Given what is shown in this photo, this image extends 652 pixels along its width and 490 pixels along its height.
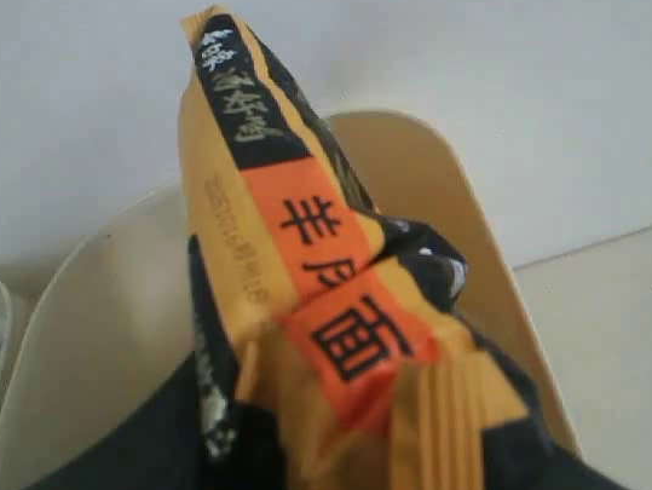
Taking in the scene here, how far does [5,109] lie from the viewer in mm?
211

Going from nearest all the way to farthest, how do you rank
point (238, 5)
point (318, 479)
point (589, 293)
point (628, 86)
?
point (318, 479) → point (238, 5) → point (628, 86) → point (589, 293)

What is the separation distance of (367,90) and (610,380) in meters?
0.167

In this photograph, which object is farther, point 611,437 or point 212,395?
point 611,437

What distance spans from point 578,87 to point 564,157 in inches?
1.49

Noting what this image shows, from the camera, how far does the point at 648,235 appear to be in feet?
0.959

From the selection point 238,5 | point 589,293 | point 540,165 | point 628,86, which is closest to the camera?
point 238,5

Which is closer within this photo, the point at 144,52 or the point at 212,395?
the point at 212,395

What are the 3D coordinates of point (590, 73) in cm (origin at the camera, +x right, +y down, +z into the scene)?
(9.5, -6.2, 21.2)

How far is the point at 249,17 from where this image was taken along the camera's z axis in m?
0.186

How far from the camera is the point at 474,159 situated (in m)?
0.244

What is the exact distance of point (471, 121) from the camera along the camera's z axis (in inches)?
8.96

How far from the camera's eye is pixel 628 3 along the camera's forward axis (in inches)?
7.45

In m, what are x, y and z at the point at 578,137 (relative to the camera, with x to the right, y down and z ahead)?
(0.101, -0.043, 0.238)

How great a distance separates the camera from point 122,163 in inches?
9.29

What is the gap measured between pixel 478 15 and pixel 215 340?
155 millimetres

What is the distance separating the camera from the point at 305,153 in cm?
9.1

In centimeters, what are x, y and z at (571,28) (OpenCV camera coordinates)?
(8.2, -7.2, 19.6)

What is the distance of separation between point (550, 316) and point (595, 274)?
0.030 m

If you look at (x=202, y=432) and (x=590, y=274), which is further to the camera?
(x=590, y=274)

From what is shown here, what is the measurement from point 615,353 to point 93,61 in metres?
0.245

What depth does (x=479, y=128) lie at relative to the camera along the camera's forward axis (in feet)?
0.757

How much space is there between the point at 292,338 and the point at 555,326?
0.248m
